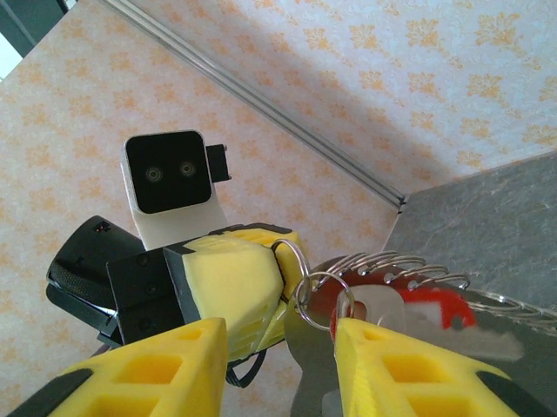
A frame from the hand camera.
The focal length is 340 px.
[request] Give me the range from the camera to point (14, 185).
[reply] approx. 71.0 centimeters
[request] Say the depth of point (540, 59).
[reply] approx. 43.2 centimeters
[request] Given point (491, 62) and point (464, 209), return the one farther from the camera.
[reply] point (464, 209)
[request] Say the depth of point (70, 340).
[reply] approx. 70.1 centimeters
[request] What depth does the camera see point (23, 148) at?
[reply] approx. 72.4 centimeters
